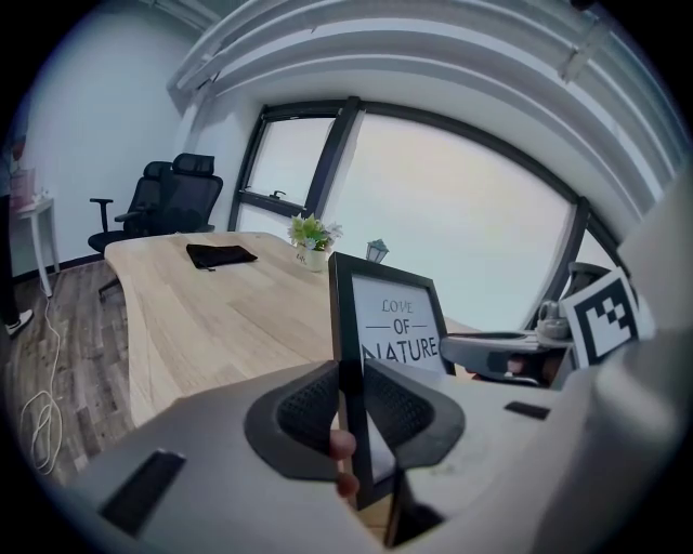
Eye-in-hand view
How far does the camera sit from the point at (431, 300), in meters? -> ~0.170 meters
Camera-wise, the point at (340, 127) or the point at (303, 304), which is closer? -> The point at (303, 304)
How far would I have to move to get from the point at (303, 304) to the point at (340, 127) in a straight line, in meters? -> ~1.128 meters
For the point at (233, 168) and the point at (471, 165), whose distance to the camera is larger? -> The point at (233, 168)
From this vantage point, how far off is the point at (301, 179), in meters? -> ~1.084 meters
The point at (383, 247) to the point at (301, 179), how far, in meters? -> ~0.961 meters
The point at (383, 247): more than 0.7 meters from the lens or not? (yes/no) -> No
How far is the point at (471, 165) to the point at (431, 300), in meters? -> ~1.058 meters
